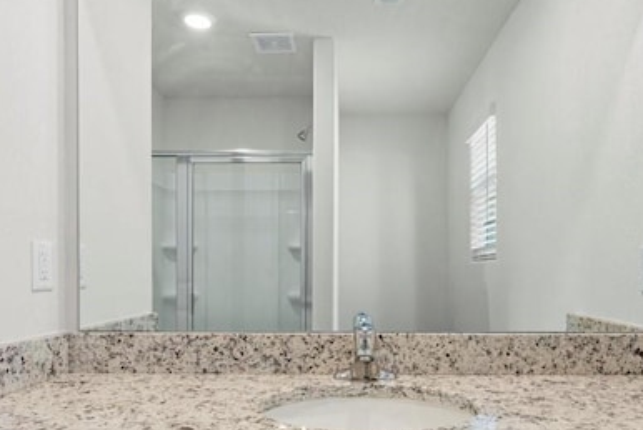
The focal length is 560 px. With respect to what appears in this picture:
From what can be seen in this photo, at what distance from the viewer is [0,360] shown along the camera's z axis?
1.10m

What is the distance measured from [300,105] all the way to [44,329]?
0.81 meters

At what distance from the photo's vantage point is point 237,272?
1.43 m

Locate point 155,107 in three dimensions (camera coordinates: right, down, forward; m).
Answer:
(-0.42, -0.27, 1.47)

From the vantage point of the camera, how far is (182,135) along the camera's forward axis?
1.45 m

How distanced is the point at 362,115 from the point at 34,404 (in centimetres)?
96

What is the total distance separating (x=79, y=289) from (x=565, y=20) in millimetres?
1370

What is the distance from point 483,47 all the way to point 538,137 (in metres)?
0.27

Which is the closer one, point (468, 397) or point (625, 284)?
point (468, 397)

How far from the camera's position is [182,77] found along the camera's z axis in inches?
57.4

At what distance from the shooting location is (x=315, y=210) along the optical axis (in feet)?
4.70

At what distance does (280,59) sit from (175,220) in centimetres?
49

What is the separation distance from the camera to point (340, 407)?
3.89 feet

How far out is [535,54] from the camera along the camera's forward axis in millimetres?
1409

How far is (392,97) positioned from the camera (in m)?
1.43

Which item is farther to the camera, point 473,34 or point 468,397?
point 473,34

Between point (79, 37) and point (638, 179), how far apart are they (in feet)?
4.61

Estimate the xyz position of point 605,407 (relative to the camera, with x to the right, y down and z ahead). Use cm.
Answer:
(52, 35, 97)

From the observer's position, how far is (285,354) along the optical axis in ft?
4.38

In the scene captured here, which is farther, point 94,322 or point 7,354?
point 94,322

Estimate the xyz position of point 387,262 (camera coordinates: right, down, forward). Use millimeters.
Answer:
(167, 121, 1390)
